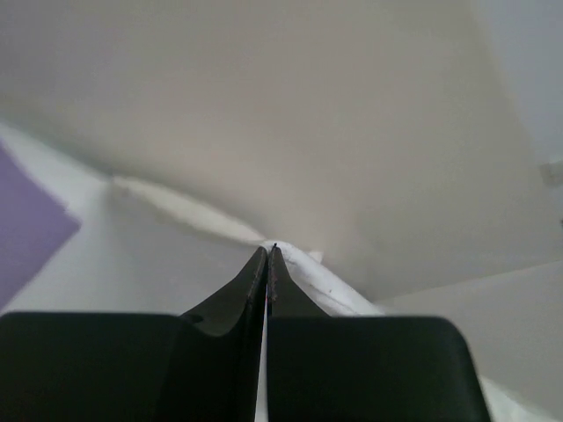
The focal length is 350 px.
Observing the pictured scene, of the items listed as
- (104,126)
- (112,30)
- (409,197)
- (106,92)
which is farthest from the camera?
(409,197)

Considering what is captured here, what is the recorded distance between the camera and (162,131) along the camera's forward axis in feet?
1.616

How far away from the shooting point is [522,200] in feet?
1.988

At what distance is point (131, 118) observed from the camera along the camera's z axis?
0.472m

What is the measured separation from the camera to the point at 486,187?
0.576 m

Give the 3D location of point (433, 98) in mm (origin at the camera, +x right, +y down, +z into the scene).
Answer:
(188, -143, 426)

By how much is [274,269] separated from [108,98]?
1.415 feet

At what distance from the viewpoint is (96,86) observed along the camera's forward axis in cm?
42.8

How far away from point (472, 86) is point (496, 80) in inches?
1.03

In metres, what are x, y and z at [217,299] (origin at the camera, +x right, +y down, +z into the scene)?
(-0.017, 0.022, 0.091)

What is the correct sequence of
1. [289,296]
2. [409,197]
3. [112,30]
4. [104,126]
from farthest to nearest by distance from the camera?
1. [409,197]
2. [104,126]
3. [112,30]
4. [289,296]

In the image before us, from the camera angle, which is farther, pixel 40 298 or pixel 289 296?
pixel 40 298

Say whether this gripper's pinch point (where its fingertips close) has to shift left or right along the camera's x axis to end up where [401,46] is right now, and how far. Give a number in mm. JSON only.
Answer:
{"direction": "right", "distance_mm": 135}

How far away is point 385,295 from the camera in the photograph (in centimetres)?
107.7

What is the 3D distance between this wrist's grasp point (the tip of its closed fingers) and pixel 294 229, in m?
0.573

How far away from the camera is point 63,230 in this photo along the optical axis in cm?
47.2

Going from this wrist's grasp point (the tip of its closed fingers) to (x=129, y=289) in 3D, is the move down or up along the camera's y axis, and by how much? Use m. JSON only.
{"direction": "down", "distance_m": 0.099}

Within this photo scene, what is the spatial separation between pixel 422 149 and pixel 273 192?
0.251 meters

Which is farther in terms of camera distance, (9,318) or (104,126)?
(104,126)

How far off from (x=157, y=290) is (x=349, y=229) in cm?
38.6

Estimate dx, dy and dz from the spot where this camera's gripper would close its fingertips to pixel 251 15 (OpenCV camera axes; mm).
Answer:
(-25, -217, 196)

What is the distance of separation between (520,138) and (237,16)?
41.3 centimetres

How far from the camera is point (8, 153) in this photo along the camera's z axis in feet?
1.460

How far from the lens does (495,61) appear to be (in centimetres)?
39.3

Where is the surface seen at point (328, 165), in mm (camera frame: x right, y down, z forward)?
(73, -76, 540)

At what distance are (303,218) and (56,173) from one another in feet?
1.378

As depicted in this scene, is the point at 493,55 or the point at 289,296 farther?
the point at 493,55
